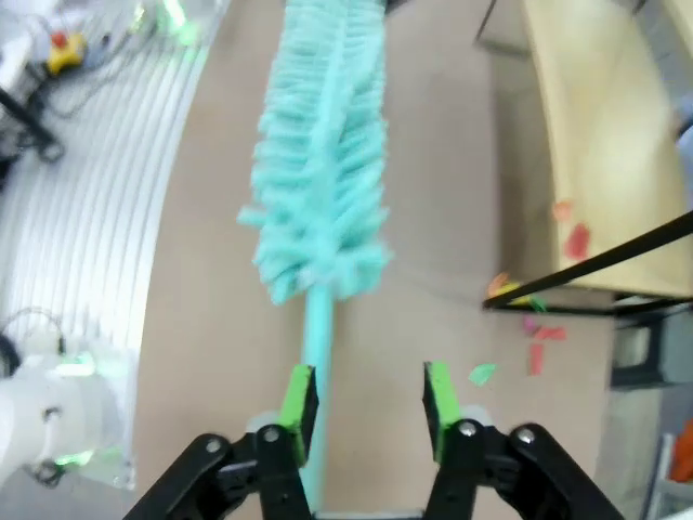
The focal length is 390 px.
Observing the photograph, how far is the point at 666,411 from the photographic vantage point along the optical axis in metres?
1.02

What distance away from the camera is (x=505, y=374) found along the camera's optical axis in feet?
1.30

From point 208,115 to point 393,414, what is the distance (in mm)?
445

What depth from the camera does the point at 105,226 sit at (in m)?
0.63

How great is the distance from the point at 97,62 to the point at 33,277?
0.45m

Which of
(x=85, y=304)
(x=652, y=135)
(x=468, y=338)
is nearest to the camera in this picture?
(x=652, y=135)

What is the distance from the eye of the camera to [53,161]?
2.013 feet

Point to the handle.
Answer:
[316,347]

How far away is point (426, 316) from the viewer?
41.9cm

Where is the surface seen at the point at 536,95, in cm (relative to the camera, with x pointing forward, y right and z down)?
(45.1, 26.9, -23.6)

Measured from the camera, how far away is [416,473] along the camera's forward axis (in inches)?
15.18

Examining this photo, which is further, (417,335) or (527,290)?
(417,335)

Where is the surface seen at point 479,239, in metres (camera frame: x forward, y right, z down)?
(0.427, 0.160, -0.035)

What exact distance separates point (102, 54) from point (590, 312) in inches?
37.16

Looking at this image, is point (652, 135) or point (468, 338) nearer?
point (652, 135)

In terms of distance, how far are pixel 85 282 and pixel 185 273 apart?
315 mm

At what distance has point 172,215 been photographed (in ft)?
1.55

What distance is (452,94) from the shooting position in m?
0.46
